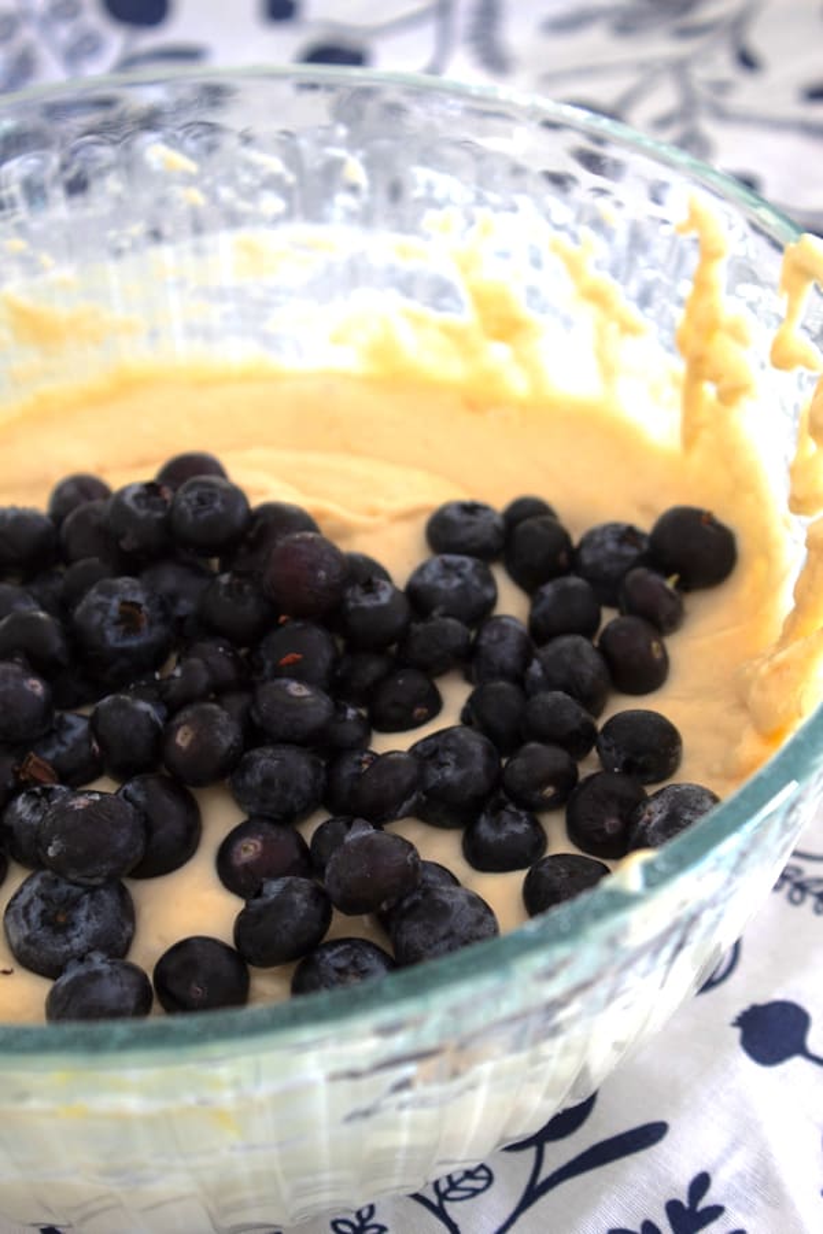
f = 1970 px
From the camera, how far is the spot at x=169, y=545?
12.1 in.
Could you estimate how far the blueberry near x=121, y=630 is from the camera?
11.4 in.
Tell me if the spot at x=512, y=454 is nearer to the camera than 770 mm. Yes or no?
Yes.
